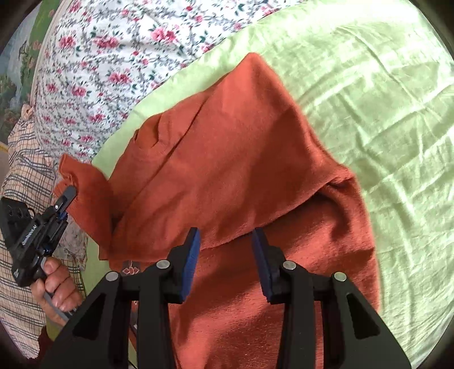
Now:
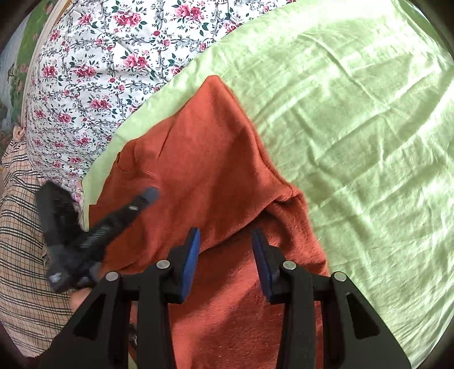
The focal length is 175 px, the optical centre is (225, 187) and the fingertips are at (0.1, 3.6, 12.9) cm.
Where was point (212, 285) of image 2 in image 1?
[248, 275]
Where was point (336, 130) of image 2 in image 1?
[382, 120]
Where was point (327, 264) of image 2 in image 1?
[375, 251]
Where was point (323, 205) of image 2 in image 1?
[372, 191]
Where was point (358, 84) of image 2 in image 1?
[397, 81]
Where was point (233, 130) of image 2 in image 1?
[278, 108]
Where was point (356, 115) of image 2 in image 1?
[398, 108]
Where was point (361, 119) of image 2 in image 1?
[403, 113]
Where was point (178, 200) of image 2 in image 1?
[209, 179]
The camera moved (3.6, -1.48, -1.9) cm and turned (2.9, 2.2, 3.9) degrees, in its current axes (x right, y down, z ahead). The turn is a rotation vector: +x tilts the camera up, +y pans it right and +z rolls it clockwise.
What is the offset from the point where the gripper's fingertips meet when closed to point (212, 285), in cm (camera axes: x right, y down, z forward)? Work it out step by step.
Match in image 1: (248, 275)
Lens distortion: too large to triangulate
Depth by eye ≈ 16.6 cm
Right of the camera ≈ -1.4 cm
Down from the camera ≈ 10.5 cm
Offset = (right, down, depth) − fingertips = (-1.4, 10.5, 16.6) − (0.1, 3.6, 12.9) = (-1.5, 6.9, 3.7) cm
Between the fingers? no
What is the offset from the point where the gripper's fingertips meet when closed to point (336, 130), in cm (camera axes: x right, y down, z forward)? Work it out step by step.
Match in image 1: (382, 120)
Lens distortion: too large to triangulate
Depth by eye ≈ 13.6 cm
Right of the camera ≈ 10.6 cm
Down from the camera ≈ -5.4 cm
Offset = (right, down, depth) − fingertips = (10.6, -5.4, 13.6) − (0.1, 3.6, 12.9) = (10.5, -9.0, 0.7) cm
Between the fingers? no
